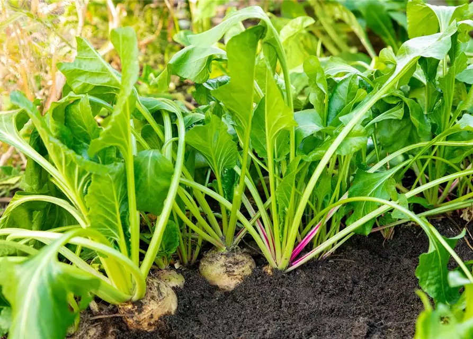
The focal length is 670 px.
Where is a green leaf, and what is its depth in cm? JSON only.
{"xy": [124, 97], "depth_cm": 99.3}
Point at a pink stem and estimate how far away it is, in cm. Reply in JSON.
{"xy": [314, 231], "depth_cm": 126.5}
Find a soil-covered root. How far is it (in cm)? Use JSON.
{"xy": [150, 306], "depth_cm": 113.3}
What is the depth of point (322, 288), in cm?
124.2
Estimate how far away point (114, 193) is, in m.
1.050
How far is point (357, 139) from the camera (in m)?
1.133
